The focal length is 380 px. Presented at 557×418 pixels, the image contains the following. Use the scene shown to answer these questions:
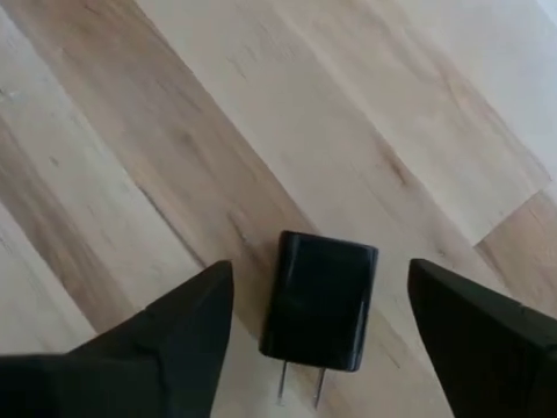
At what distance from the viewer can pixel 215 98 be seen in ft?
0.502

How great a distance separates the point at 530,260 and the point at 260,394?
11.6cm

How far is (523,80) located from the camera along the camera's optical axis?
0.151 meters

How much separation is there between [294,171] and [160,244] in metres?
0.059

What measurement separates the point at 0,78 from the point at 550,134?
0.740 ft

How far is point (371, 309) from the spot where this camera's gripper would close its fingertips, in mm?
43

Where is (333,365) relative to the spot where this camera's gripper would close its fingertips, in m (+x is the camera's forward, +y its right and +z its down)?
(0.006, 0.001, 0.029)

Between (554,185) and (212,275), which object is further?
(554,185)

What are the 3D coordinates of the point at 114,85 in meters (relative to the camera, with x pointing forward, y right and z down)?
(0.155, -0.066, -0.050)

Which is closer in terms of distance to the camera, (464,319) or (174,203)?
(464,319)

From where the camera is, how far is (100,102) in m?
0.154

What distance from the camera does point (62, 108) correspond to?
154 millimetres

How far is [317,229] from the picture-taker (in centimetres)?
14.6

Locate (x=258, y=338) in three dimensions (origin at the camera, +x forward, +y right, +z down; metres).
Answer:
(0.141, -0.007, 0.049)

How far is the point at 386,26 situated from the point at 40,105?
14.6 cm

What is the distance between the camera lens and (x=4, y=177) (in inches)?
5.96

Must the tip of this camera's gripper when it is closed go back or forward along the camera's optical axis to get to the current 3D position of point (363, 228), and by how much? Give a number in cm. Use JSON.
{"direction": "forward", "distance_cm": 3.7}

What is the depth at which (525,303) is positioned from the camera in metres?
0.140

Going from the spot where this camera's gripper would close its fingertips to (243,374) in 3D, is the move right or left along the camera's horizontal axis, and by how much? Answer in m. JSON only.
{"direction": "left", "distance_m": 0.029}

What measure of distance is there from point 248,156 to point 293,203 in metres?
0.026

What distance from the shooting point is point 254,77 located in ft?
0.504

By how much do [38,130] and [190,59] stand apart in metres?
0.067

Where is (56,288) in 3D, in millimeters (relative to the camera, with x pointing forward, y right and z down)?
(146, -84, 30)

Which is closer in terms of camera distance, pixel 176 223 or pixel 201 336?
pixel 201 336

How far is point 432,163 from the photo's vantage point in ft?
0.484
